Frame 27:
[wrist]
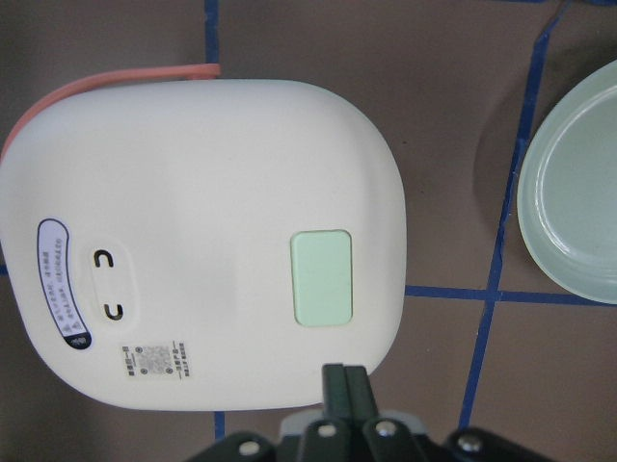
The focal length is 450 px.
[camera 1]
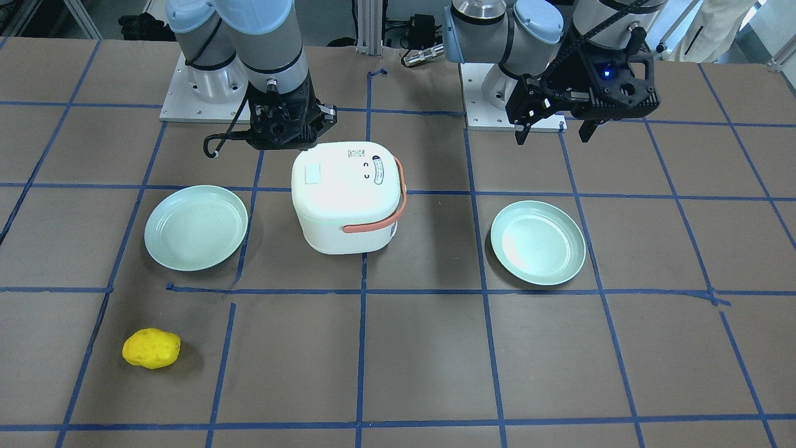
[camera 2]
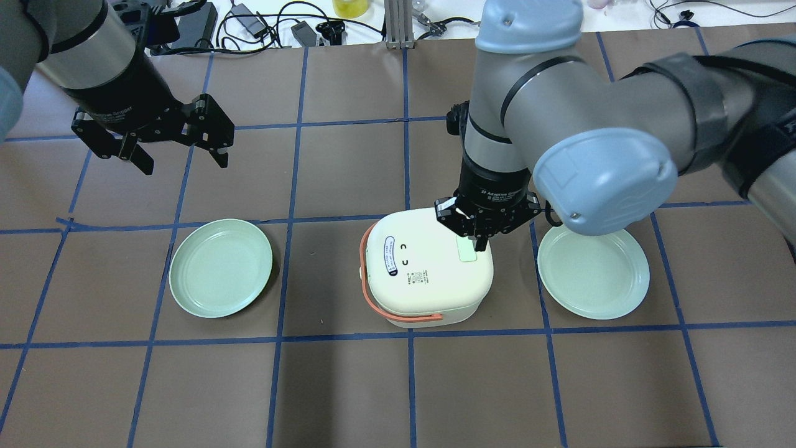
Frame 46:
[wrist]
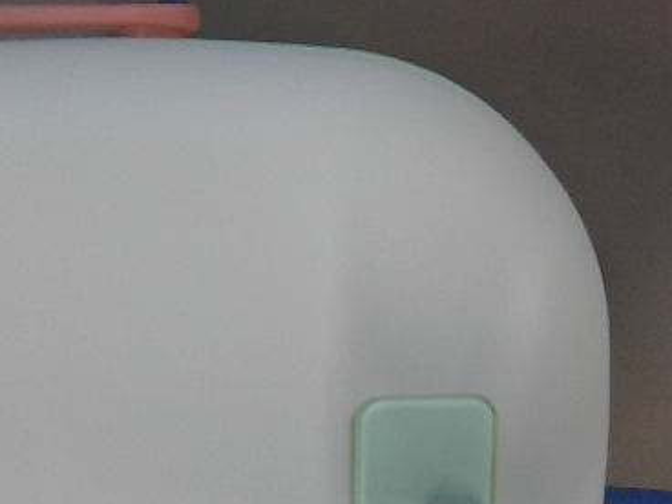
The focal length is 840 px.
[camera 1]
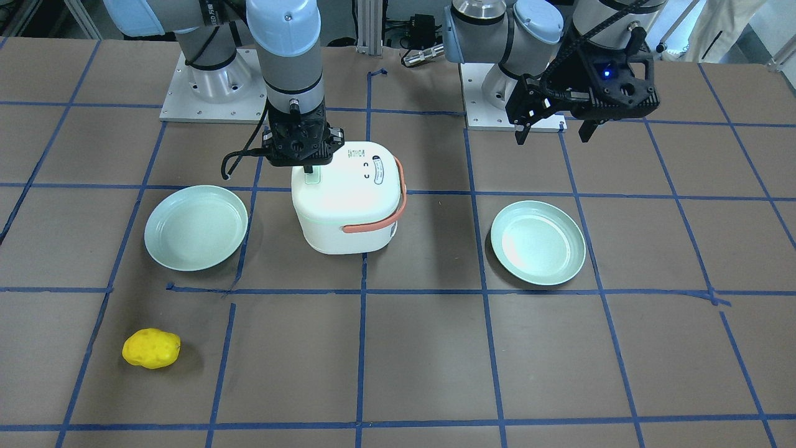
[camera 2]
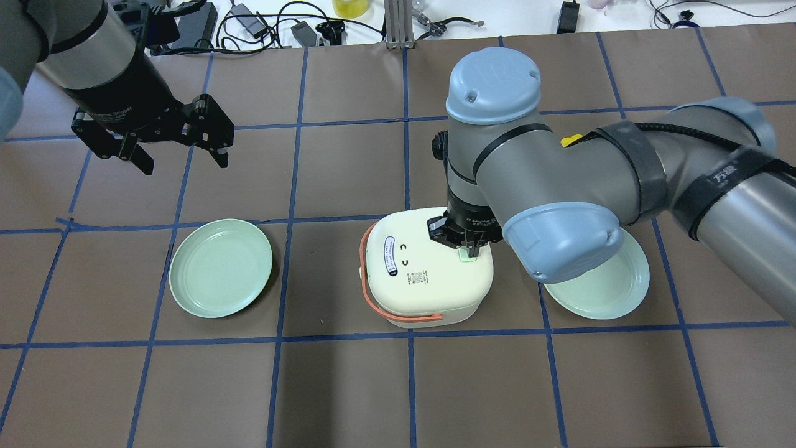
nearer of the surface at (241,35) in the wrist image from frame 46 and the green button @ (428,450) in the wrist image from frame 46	green button @ (428,450) in the wrist image from frame 46
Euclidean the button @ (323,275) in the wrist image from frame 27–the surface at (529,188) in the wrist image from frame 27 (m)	0.225
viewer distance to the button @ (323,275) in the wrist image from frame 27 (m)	0.190
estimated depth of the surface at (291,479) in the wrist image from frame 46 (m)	0.152
